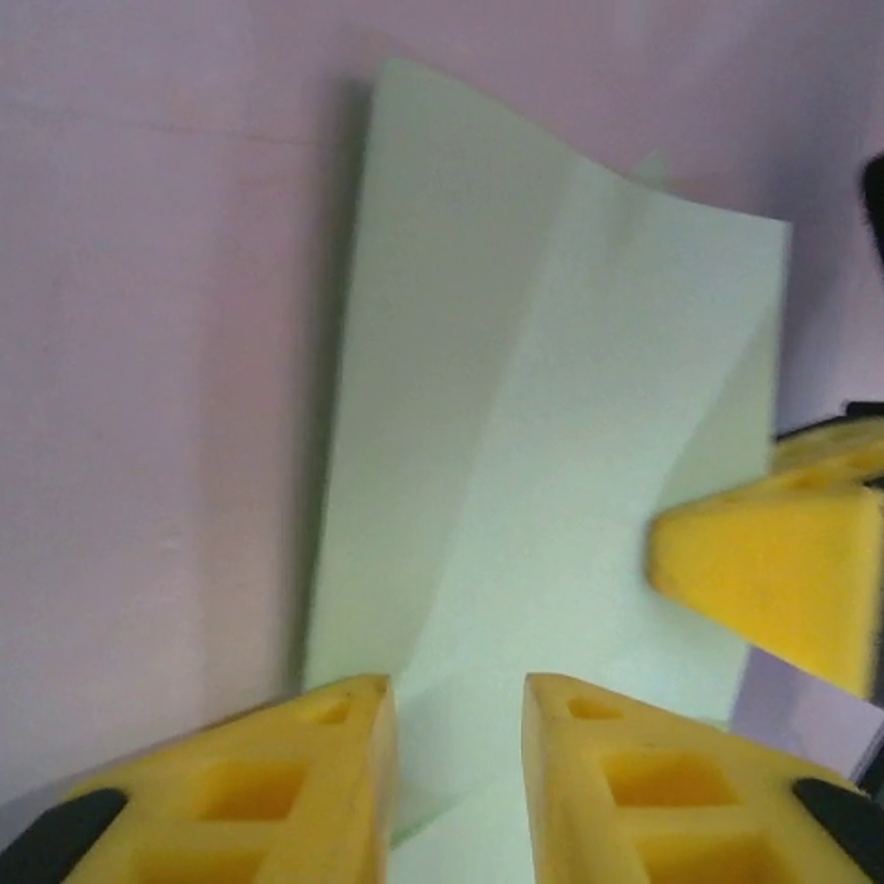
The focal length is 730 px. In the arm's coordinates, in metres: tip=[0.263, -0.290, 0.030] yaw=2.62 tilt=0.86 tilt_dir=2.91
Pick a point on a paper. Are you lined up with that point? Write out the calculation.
Paper: at (558, 376)
Where the gripper would land if lowered vertically: (391, 675)
Gap right in the picture ≈ 0.037 m
Gap up in the picture ≈ 0.038 m
Picture right, in the arm's axes = (cos(yaw), sin(yaw)) = (cos(2.62), sin(2.62)) = (-0.867, 0.498)
Picture up, in the arm's axes = (-sin(yaw), cos(yaw)) = (-0.498, -0.867)
Move = gap right × picture right + gap up × picture up = 0.037 × (-0.867, 0.498) + 0.038 × (-0.498, -0.867) = (-0.051, -0.015) m
Target = tip + move = (0.263, -0.290) + (-0.051, -0.015) = (0.212, -0.305) m
Distance to move = √((-0.051)² + (-0.015)²) = 0.053 m
Lined up (within 0.02 m)? 0.053 ≥ 0.02, so no
